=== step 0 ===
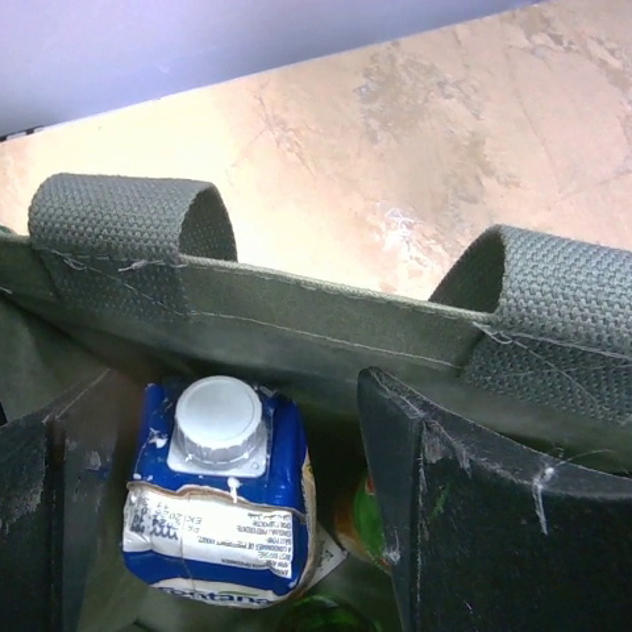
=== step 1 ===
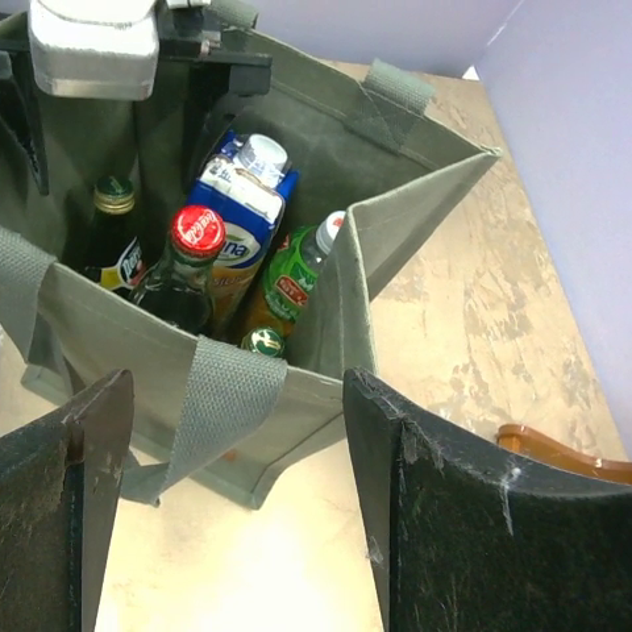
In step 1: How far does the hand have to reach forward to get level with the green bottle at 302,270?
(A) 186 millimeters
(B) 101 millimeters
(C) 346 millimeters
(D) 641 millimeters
A
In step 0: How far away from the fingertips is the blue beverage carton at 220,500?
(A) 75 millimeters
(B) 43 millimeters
B
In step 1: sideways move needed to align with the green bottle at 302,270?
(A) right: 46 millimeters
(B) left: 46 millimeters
A
